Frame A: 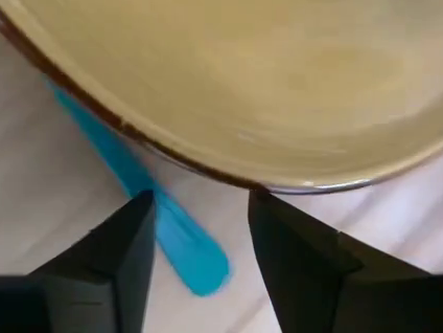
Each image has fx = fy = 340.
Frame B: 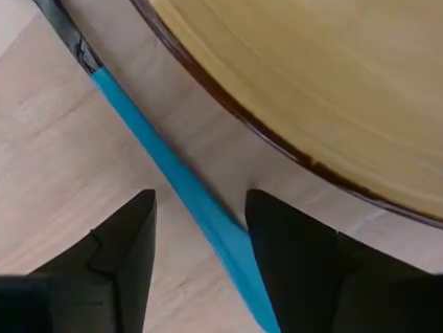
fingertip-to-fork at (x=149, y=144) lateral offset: 17 mm to the left
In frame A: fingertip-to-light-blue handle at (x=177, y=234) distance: 15 mm
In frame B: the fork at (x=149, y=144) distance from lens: 98 mm
